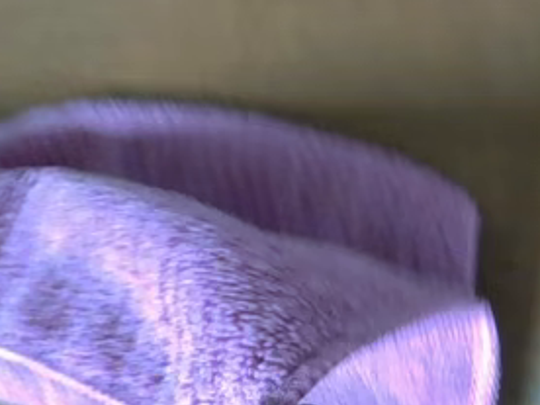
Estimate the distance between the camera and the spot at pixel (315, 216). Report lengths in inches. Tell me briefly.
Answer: About 7.6 inches from the camera.
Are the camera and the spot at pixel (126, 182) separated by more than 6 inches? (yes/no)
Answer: Yes
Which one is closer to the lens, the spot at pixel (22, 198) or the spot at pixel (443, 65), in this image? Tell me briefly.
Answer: The spot at pixel (443, 65), it seems.
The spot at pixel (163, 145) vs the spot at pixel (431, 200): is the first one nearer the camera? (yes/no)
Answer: No
